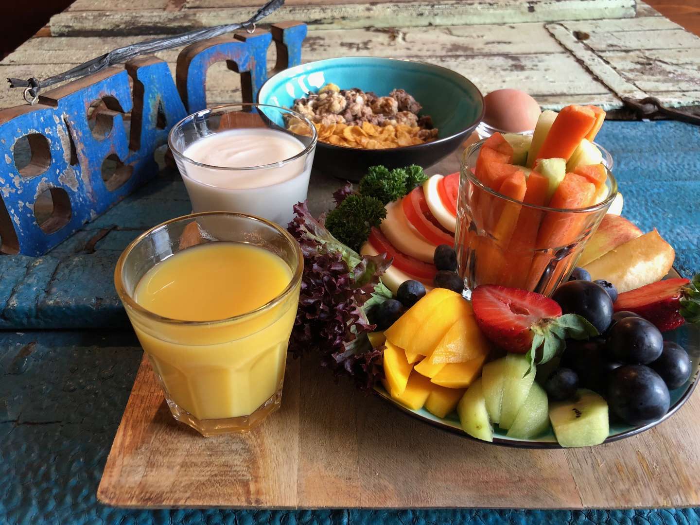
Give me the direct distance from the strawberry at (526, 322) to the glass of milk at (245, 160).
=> 196 mm.
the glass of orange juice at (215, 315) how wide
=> 72 mm.
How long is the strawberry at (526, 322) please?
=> 55 mm.
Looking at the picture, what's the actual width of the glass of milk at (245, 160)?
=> 82 mm.
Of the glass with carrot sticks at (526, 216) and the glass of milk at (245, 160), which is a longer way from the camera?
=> The glass of milk.
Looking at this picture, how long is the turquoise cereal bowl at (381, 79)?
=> 165 mm.
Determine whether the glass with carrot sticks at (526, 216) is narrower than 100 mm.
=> Yes.
